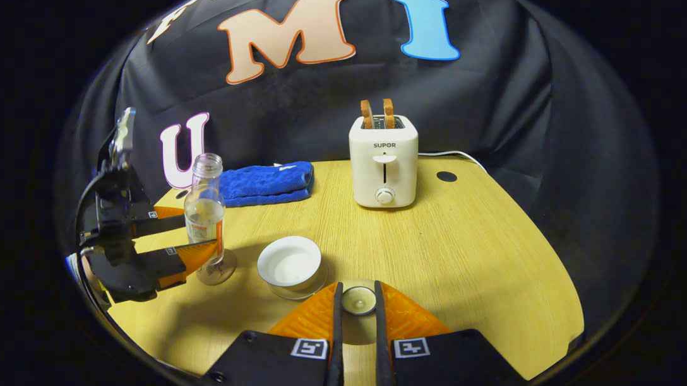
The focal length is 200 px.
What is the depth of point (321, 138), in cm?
59.8
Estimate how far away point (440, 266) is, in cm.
27.0
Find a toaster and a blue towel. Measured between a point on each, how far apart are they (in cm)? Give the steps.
Toaster: pixel (381, 147), depth ~ 32.8 cm
Blue towel: pixel (255, 185), depth ~ 49.1 cm
Gap in the image plane ~ 31.9 cm
Depth gap = 49.1 - 32.8 = 16.3 cm
Straight-line distance = sqrt(gap in the image plane**2 + depth gap**2) = sqrt(31.9**2 + 16.3**2) = 35.8 cm
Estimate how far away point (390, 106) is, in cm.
37.5
